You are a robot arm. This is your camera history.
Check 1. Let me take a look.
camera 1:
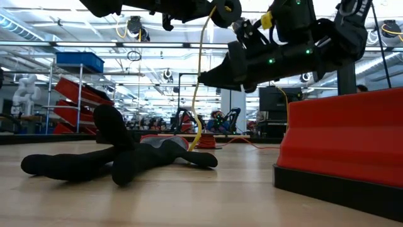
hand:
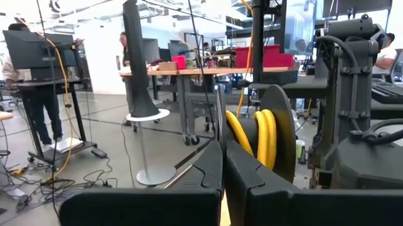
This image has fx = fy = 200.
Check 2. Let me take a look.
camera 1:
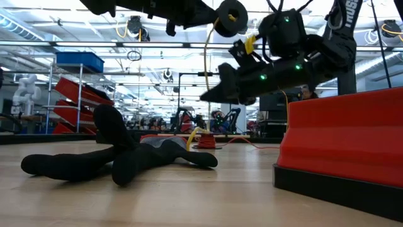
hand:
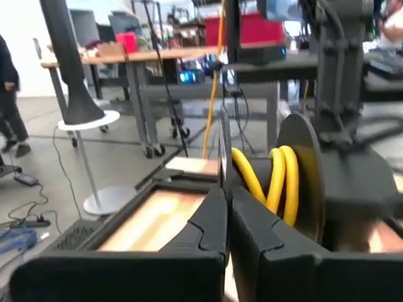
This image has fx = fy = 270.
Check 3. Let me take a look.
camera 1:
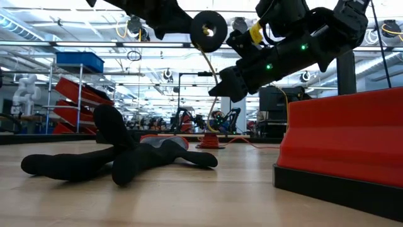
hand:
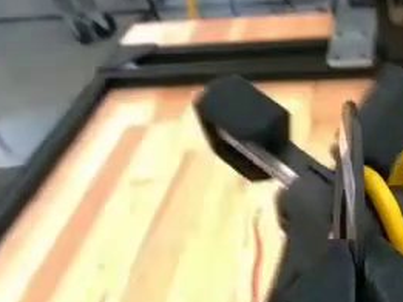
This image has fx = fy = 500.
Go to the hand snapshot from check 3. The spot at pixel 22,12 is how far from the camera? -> 3.20 m
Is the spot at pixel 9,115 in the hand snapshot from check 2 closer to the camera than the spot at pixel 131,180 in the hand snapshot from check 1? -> nope
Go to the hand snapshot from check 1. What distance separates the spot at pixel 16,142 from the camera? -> 3.00 m
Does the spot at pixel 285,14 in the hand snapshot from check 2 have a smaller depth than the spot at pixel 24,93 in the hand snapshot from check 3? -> yep
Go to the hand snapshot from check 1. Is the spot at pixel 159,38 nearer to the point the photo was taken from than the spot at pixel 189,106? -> nope
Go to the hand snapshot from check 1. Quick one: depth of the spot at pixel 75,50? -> 2.27 m
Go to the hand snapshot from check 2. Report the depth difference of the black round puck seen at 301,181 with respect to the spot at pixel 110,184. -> -2.18 m
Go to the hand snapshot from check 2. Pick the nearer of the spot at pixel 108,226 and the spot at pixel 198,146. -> the spot at pixel 108,226
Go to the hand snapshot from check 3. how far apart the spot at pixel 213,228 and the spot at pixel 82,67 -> 2.19 m
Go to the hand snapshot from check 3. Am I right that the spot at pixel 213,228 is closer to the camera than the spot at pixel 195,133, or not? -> yep
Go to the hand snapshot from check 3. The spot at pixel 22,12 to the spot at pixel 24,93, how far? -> 0.98 m
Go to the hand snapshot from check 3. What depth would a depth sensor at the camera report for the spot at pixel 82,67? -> 2.51 m
